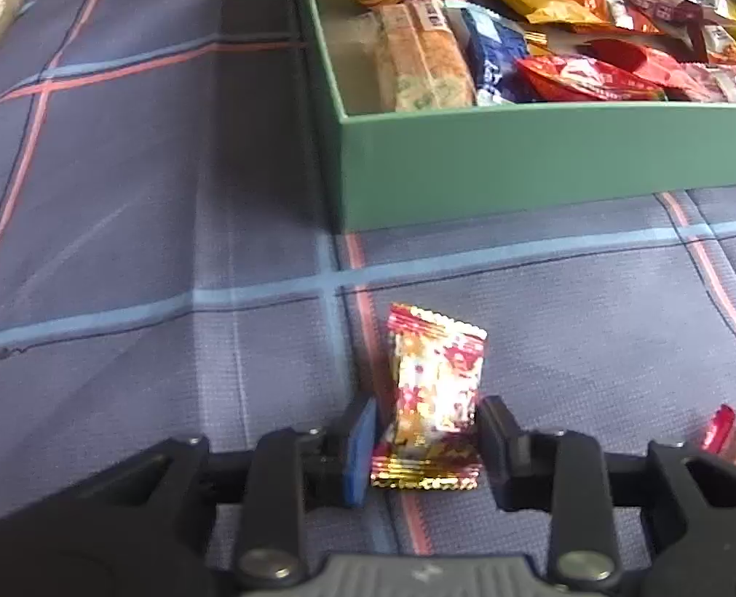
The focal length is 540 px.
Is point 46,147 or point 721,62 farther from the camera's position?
point 721,62

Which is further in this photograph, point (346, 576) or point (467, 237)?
point (467, 237)

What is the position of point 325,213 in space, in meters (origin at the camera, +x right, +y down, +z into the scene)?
(-0.017, -0.034, 0.212)

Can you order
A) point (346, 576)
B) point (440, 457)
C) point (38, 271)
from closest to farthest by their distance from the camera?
point (346, 576) → point (440, 457) → point (38, 271)

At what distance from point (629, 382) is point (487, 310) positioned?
59 mm

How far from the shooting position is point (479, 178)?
0.194m

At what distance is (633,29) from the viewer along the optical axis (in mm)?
280

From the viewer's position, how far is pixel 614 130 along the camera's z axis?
0.602ft

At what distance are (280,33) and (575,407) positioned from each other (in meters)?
0.250

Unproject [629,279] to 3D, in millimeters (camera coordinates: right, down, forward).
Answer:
(105, -7, 200)

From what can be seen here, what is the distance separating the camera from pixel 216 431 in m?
0.166

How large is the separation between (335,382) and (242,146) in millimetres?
119

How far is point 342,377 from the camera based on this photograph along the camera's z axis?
17.8 cm

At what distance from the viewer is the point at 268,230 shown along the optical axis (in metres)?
0.208

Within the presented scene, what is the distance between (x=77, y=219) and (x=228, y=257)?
0.252 feet

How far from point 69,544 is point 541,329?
0.544 ft

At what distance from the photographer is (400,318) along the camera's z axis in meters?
0.158

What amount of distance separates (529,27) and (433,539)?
0.937 feet

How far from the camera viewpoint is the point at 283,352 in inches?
7.14

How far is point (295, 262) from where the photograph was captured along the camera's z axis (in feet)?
0.657

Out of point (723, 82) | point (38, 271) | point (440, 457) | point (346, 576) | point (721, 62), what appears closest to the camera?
point (346, 576)

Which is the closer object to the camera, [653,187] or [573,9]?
[653,187]

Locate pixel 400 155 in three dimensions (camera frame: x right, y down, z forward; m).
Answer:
(0.010, -0.048, 0.178)
